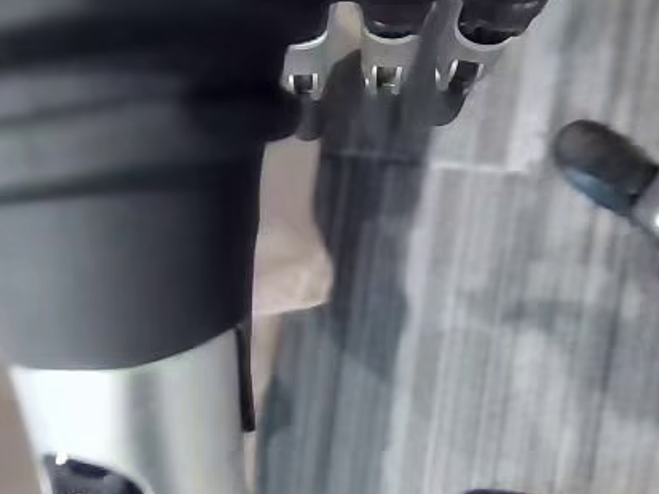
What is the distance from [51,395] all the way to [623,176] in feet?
1.80

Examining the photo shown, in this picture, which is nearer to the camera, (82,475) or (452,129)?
(82,475)

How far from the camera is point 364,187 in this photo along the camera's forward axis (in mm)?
669

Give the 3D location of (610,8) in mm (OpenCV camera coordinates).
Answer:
(316, -269, 542)

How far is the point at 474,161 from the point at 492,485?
410 millimetres

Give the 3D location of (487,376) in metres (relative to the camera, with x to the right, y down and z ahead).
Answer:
(0.200, 0.164, 0.613)

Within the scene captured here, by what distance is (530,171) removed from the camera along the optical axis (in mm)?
583

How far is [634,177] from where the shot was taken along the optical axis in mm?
485

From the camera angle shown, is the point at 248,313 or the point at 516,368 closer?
the point at 248,313

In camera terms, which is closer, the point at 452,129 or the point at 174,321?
the point at 174,321

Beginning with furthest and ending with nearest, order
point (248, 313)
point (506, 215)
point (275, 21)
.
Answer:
point (506, 215), point (248, 313), point (275, 21)

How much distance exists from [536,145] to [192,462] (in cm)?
59.0

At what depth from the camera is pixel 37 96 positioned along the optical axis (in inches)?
1.79

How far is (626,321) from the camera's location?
0.55 meters

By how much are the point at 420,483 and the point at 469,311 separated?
0.24 metres

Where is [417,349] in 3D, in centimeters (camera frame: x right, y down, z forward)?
(11.8, 13.7, 64.8)

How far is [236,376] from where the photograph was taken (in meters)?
0.07

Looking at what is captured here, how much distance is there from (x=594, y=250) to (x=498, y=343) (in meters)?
0.16

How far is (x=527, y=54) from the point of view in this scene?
1.896ft

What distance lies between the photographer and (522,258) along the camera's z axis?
1.939 ft

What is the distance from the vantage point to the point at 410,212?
64.4 centimetres

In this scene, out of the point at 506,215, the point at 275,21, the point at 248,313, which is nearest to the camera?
the point at 275,21

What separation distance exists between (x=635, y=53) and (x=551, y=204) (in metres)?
0.19
